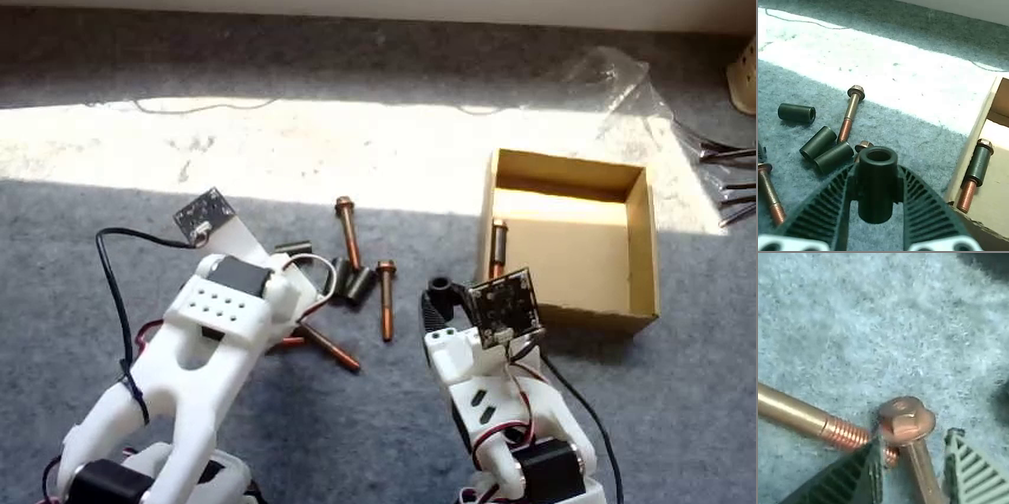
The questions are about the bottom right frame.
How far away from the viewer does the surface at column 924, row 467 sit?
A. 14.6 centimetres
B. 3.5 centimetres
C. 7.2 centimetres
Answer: A. 14.6 centimetres
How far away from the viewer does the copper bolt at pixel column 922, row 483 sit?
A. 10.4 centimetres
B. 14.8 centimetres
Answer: B. 14.8 centimetres
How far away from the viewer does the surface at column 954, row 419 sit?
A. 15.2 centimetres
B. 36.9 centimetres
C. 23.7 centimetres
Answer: A. 15.2 centimetres
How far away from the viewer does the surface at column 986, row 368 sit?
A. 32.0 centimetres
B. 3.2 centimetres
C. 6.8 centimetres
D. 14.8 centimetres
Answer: D. 14.8 centimetres
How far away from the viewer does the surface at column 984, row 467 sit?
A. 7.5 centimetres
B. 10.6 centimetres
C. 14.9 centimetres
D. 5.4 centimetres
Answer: B. 10.6 centimetres
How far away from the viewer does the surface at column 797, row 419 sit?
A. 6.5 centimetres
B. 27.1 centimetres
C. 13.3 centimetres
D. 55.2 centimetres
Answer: C. 13.3 centimetres
